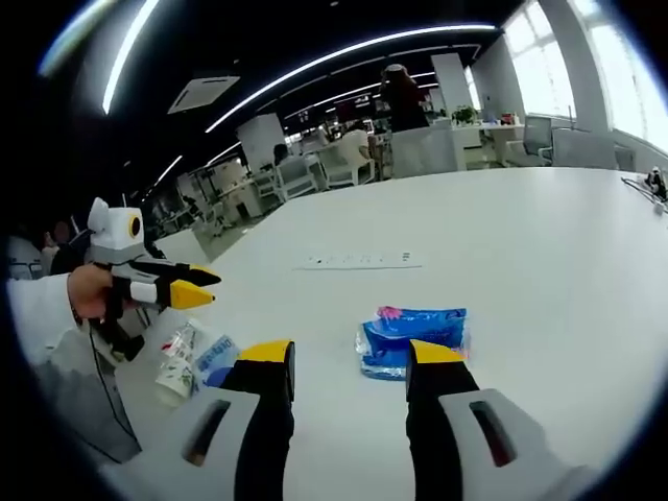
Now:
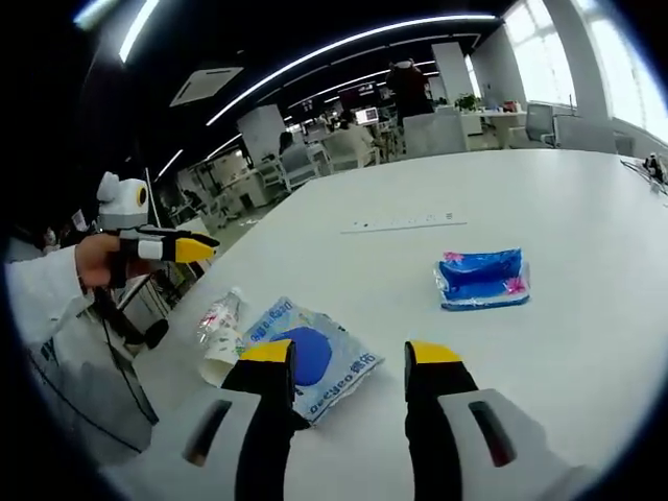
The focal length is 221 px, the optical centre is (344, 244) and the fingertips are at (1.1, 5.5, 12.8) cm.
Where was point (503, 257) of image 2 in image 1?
[446, 321]
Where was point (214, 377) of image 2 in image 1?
[165, 397]
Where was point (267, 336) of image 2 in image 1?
[210, 368]
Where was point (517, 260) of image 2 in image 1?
[458, 330]
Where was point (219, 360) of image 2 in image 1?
[166, 386]
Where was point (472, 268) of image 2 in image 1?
[400, 335]
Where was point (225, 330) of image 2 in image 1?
[177, 358]
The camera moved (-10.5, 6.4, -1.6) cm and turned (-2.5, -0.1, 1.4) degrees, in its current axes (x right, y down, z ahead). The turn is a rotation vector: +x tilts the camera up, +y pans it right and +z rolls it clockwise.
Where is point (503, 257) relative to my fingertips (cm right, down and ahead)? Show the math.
Same point in image 1: (446, 321)
Lens distortion: too large to triangulate
Depth by eye ≈ 24.5 cm
Right of the camera ≈ 21.8 cm
Down from the camera ≈ 1.8 cm
Offset = (right, down, depth) − fingertips = (21.8, 1.8, 24.5) − (1.1, 5.5, 12.8) = (20.7, -3.7, 11.7) cm
If I closed now, would that point be between the fingertips? no
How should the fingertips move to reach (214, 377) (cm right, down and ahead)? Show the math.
Same point in image 1: (165, 397)
Lens distortion: too large to triangulate
Depth by eye ≈ 22.7 cm
Right of the camera ≈ -18.3 cm
Down from the camera ≈ 18.7 cm
Offset = (right, down, depth) − fingertips = (-18.3, 18.7, 22.7) − (1.1, 5.5, 12.8) = (-19.4, 13.2, 9.9) cm
If I closed now, would that point be between the fingertips? no
